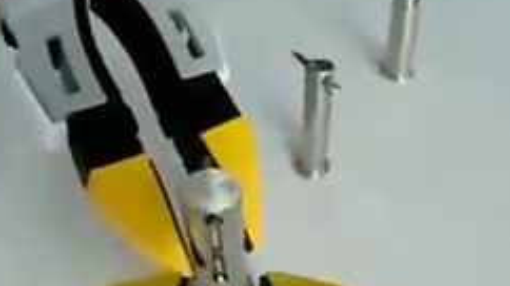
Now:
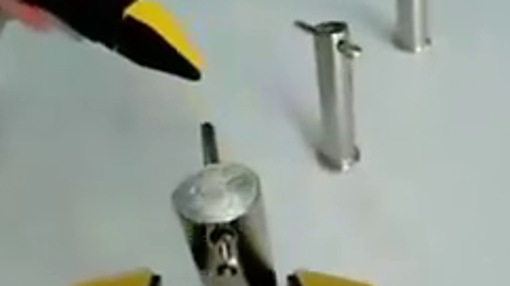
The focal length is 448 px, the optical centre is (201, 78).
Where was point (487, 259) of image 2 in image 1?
[414, 272]
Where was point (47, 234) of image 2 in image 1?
[61, 196]
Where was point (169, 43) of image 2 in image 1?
moved
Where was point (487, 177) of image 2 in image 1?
[431, 205]
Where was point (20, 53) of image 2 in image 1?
hidden
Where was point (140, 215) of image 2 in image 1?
hidden
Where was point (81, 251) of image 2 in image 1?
[89, 214]
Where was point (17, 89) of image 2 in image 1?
hidden
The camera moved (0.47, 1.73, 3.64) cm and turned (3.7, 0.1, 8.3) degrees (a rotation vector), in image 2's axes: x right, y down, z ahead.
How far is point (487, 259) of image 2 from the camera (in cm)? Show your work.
In image 1: (414, 272)
Lens distortion: too large to triangulate
Estimated depth ≈ 12.1 cm
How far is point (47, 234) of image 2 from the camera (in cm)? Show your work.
In image 1: (61, 196)
Lens distortion: too large to triangulate
Estimated depth ≈ 18.3 cm
